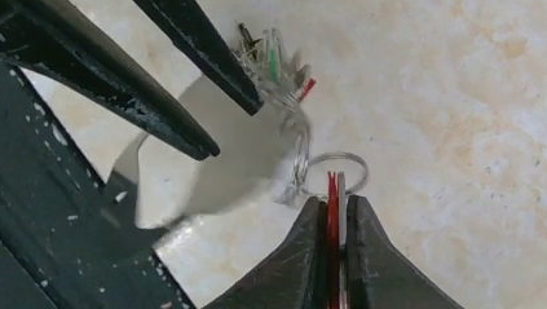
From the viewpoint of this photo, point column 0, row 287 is 35.9 centimetres away.
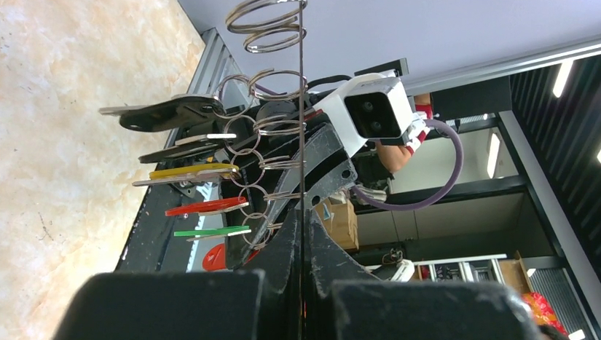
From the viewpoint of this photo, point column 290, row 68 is 79.0 centimetres away.
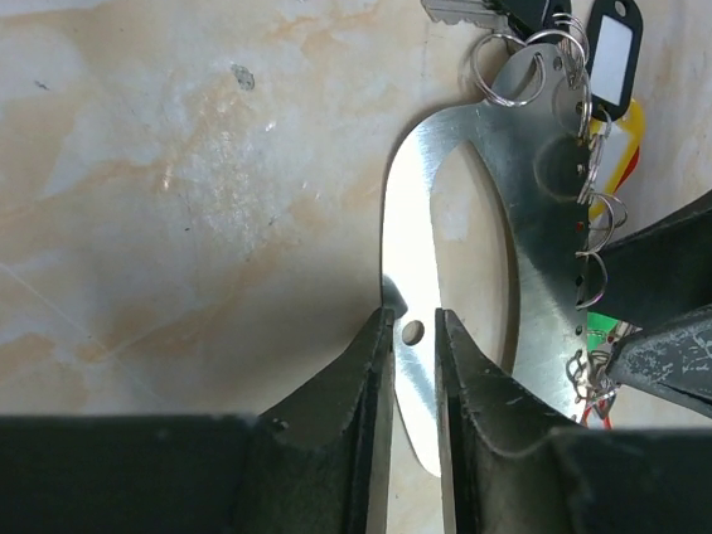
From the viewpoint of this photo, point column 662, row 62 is 21.7 centimetres away.
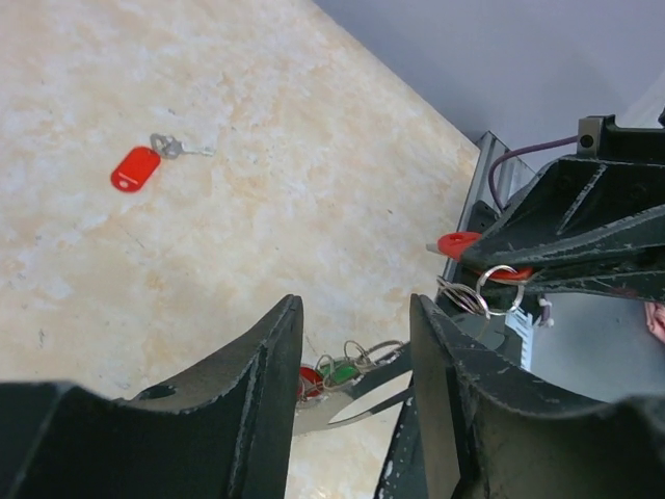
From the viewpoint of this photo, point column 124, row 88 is 38.5 centimetres away.
